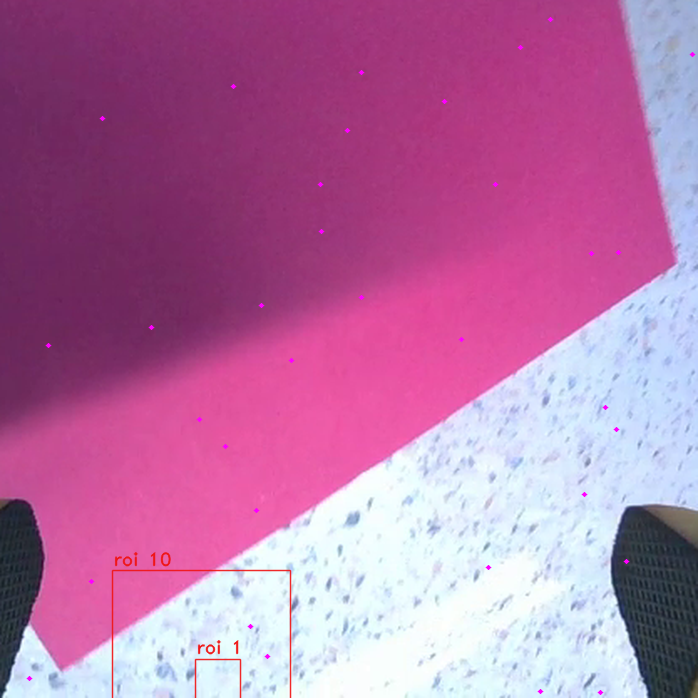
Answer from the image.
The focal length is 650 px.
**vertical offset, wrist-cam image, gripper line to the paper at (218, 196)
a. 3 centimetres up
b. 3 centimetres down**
a

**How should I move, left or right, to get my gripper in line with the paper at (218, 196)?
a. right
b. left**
b

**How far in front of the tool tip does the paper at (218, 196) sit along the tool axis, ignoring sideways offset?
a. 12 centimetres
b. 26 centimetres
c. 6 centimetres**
c

